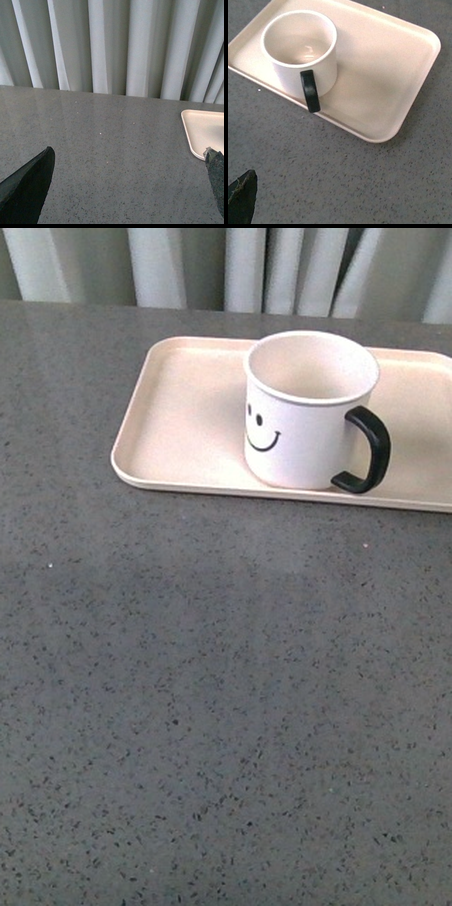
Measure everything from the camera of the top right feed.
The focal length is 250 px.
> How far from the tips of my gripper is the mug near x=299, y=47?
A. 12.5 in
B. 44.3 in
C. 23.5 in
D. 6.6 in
A
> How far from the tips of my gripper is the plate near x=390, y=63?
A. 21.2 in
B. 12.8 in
B
